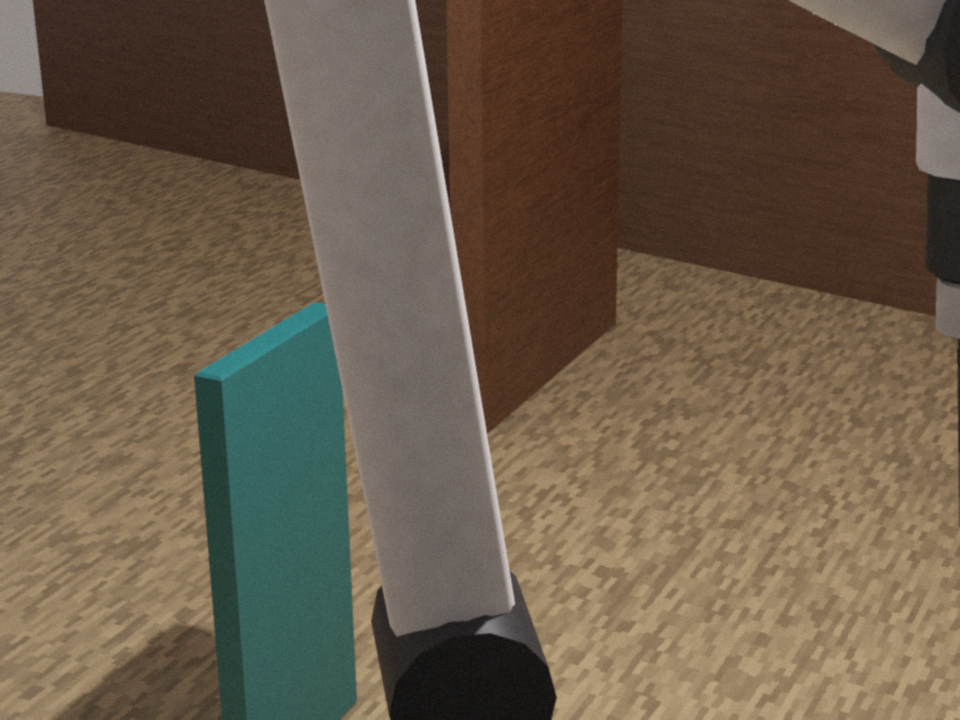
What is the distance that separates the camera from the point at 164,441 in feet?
12.088

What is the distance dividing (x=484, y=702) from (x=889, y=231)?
363.0cm

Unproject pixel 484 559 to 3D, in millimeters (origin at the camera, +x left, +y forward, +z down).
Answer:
(-2, 870, 101)

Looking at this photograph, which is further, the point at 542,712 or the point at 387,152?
the point at 542,712

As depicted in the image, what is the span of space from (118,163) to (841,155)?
99.68 inches

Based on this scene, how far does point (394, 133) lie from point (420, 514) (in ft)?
0.634

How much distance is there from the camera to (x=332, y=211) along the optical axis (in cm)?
79.1

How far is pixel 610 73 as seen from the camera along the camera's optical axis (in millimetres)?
3992

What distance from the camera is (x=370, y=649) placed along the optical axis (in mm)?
2904

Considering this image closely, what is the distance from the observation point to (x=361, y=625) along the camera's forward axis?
2.976m

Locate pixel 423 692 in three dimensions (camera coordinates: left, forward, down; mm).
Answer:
(29, 871, 169)

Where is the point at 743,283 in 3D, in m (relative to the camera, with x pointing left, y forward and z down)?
(-0.700, 4.562, -0.203)

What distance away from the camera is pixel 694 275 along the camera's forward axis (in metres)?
4.625

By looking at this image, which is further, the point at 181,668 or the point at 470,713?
the point at 181,668

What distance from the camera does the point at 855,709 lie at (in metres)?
2.722

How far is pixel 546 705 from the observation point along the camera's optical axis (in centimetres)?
88.5

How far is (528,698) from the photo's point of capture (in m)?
0.882

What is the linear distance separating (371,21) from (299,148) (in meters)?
0.072

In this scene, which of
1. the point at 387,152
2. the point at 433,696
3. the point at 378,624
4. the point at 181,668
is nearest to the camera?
the point at 387,152

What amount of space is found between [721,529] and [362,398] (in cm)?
252.6

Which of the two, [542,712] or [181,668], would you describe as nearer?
[542,712]

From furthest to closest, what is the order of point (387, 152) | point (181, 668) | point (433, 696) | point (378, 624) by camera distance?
1. point (181, 668)
2. point (378, 624)
3. point (433, 696)
4. point (387, 152)

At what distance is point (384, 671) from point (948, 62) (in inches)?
16.37
